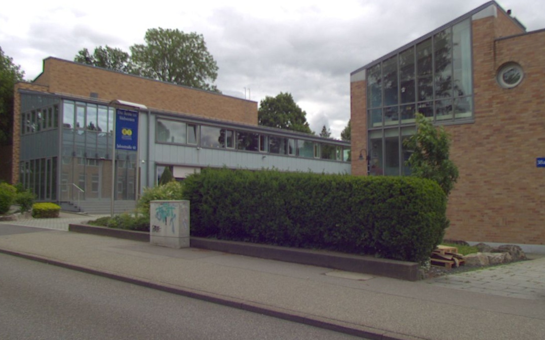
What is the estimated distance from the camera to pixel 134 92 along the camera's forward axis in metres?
37.3

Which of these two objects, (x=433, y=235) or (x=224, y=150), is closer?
(x=433, y=235)

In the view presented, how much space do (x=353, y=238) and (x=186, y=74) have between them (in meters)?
54.6

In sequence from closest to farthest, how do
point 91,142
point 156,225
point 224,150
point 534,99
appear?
1. point 156,225
2. point 534,99
3. point 91,142
4. point 224,150

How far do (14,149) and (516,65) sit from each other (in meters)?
27.8

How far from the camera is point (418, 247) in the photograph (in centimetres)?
849

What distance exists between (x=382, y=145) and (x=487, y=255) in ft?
29.4

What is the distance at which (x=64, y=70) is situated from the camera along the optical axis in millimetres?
33066

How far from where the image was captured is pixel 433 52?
19200 mm

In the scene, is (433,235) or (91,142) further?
(91,142)

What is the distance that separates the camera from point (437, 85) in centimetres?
2303

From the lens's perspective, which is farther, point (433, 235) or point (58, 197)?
point (58, 197)

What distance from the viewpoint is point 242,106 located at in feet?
152

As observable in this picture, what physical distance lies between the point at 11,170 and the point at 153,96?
11.4m

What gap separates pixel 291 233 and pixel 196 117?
25.7 meters

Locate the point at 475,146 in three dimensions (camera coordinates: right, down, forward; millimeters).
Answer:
(7179, -793, 17926)

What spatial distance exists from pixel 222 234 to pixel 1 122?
27.6 m

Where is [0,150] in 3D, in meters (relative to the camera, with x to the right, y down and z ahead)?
(-20.11, -1.43, 36.72)

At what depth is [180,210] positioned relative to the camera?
37.7 ft

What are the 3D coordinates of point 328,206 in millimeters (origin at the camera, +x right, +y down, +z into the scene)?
(1054, 665, 9501)

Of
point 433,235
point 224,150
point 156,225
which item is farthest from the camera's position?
point 224,150

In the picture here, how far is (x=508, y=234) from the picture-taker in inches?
675

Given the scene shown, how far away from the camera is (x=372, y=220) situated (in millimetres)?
8998
